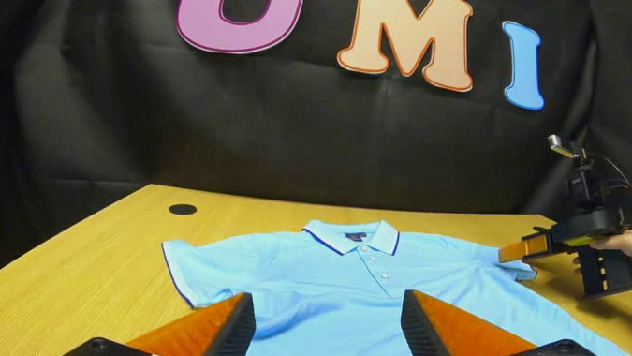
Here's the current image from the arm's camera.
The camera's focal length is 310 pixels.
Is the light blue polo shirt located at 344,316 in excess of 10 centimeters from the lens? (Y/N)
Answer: Y
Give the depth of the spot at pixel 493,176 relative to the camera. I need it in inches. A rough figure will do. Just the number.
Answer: 27
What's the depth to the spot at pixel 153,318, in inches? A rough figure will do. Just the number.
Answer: 9
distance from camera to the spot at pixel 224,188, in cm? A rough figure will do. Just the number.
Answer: 68
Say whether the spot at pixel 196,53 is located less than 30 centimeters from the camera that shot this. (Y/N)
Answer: N
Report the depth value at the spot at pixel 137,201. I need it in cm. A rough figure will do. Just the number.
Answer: 55
